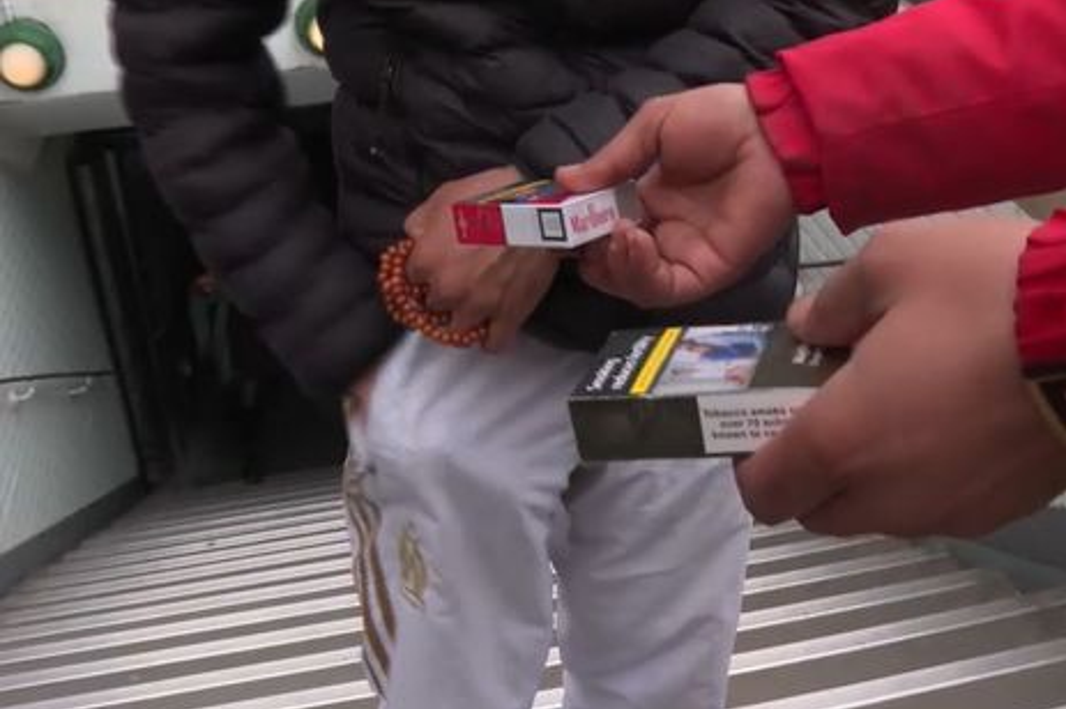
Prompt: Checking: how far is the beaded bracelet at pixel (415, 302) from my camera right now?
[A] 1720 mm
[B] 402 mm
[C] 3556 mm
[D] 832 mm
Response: [D] 832 mm

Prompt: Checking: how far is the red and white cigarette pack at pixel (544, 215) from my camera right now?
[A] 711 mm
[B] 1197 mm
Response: [A] 711 mm

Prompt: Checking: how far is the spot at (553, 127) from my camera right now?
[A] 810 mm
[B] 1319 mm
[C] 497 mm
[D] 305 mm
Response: [A] 810 mm

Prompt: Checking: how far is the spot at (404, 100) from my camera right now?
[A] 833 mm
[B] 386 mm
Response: [A] 833 mm

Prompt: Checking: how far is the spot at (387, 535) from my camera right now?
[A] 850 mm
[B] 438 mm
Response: [A] 850 mm

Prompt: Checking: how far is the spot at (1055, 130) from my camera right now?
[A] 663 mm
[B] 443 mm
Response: [A] 663 mm

